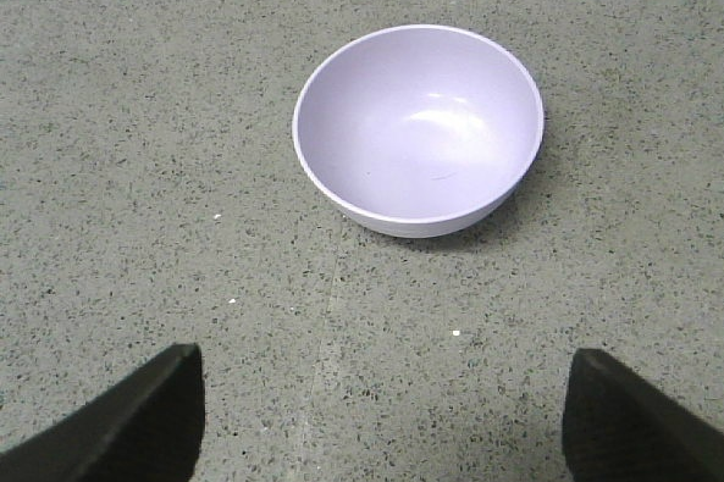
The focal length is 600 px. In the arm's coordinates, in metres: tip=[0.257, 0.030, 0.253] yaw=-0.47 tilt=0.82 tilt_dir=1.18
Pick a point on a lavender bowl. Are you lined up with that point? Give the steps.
Lavender bowl: at (418, 128)
Going straight down, the gripper lands at: (410, 472)
Error right in the picture ≈ 0.005 m
Error up in the picture ≈ 0.198 m
Picture right, in the arm's axes = (cos(yaw), sin(yaw)) = (cos(-0.47), sin(-0.47)) = (0.892, -0.453)
Picture up, in the arm's axes = (-sin(yaw), cos(yaw)) = (0.453, 0.892)
Move = error right × picture right + error up × picture up = 0.005 × (0.892, -0.453) + 0.198 × (0.453, 0.892) = (0.094, 0.174) m
New position = tip + move = (0.257, 0.030) + (0.094, 0.174) = (0.351, 0.204) m
Length of the move = √(0.094² + 0.174²) = 0.198 m
Lined up (within 0.02 m)? 0.198 ≥ 0.02, so no
